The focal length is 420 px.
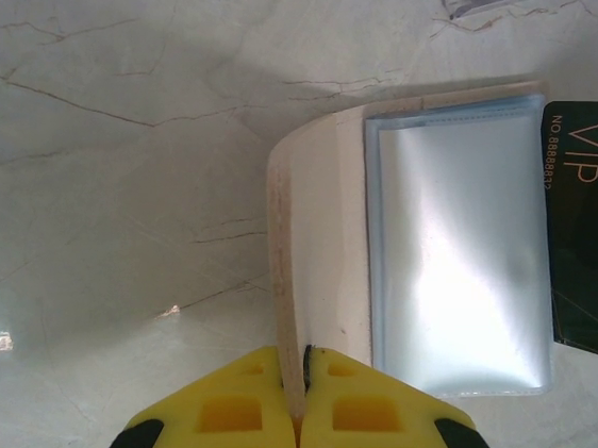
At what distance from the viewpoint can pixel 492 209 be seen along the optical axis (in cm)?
13.2

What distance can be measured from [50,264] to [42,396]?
0.115 ft

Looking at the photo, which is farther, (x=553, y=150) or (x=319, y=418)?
(x=553, y=150)

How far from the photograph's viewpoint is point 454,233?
13.2 cm

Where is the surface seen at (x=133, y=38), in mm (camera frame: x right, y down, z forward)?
(-38, -42, 93)

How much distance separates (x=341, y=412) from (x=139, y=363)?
0.07 metres

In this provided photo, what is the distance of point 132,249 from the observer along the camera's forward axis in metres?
0.10

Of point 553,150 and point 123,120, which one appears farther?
point 553,150

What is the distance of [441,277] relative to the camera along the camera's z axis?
0.442 ft

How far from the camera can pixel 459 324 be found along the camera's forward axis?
0.14 m

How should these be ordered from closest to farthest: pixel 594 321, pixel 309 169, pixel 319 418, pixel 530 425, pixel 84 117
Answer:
pixel 319 418
pixel 84 117
pixel 309 169
pixel 594 321
pixel 530 425

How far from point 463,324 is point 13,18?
0.15 meters

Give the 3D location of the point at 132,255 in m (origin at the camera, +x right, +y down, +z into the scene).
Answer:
(-0.042, 0.008, 0.105)

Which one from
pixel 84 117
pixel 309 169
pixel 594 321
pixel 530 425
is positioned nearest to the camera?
pixel 84 117

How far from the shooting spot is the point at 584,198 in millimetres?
131

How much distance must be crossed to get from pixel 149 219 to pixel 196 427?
59 mm

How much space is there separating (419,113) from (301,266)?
0.06 meters

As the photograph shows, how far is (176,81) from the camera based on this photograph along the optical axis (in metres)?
0.10

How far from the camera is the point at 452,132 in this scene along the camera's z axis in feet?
0.41

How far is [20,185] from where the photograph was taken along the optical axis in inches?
3.59

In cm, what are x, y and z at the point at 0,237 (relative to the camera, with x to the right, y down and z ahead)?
(-6.7, 0.3, 9.2)

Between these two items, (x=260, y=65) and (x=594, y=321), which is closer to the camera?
(x=260, y=65)
